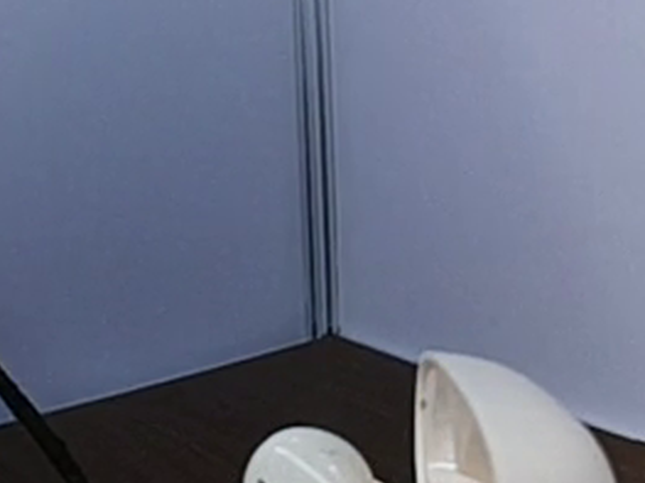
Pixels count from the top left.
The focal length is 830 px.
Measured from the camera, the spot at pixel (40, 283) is 33.4 inches away.
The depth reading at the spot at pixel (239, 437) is 29.7 inches.
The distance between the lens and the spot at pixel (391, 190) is 38.1 inches.
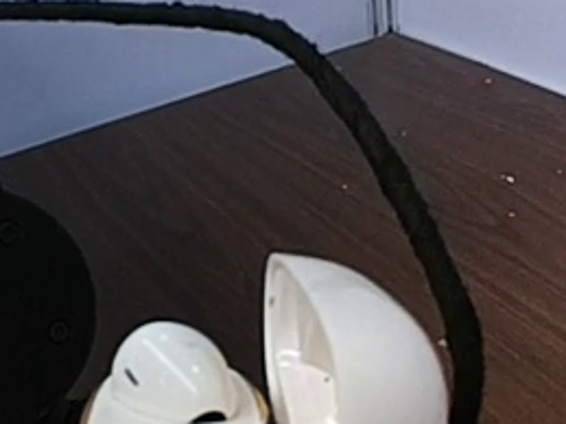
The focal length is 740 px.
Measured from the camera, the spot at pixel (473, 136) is 27.2 inches away.
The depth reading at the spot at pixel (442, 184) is 24.4 inches.
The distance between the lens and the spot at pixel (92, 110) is 31.8 inches.
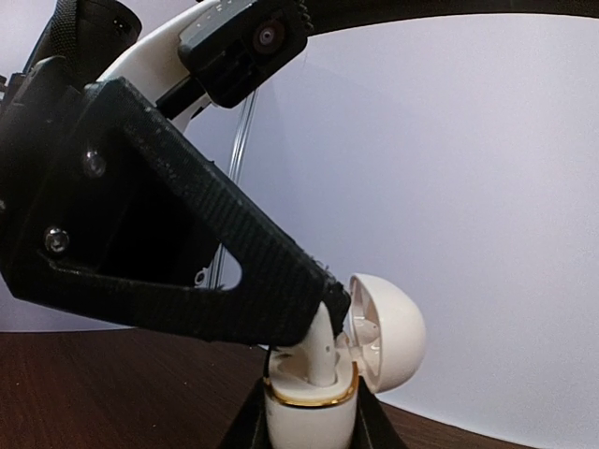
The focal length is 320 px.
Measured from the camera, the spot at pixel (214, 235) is 2.4 inches away.
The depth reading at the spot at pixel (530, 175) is 20.3 inches.
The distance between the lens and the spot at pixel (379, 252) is 27.1 inches.
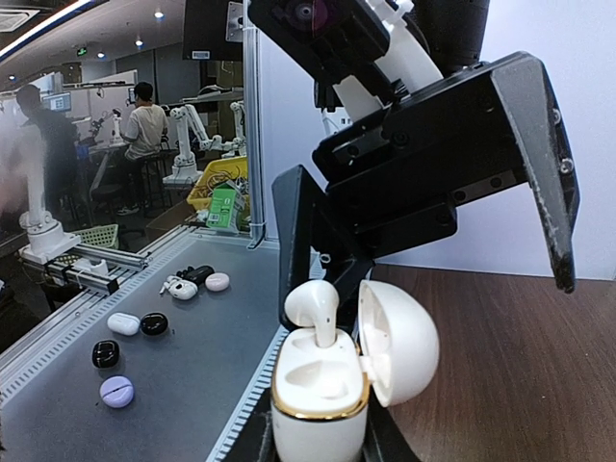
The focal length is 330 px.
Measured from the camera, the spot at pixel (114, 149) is 115.8 inches away.
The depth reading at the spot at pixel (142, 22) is 130.9 inches.
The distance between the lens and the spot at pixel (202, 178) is 41.7 inches.
